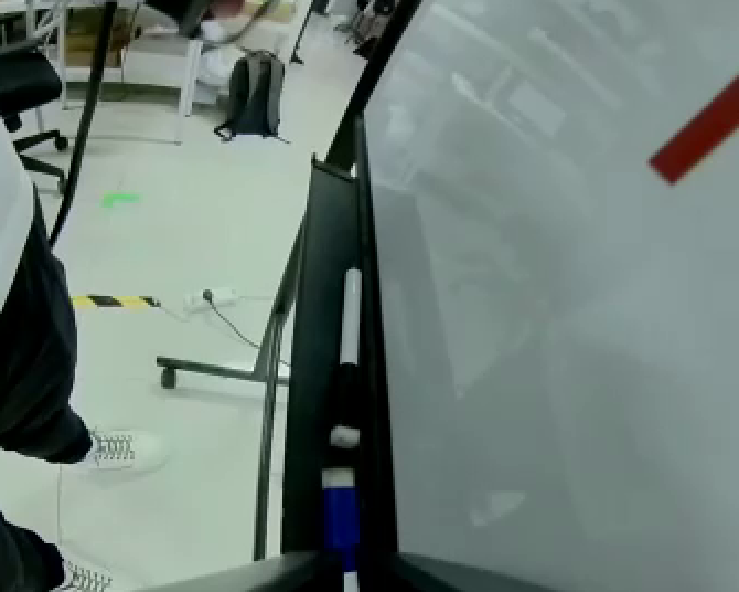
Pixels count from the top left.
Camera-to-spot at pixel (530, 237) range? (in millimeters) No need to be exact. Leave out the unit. 100
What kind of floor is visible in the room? The room has a pale, smooth, nearly white floor.
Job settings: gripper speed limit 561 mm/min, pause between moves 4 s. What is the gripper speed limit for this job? 561 mm/min
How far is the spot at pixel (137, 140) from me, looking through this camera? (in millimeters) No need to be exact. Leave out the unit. 1504
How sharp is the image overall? Somewhat soft and blurry
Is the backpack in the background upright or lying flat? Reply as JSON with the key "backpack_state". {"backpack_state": "upright"}
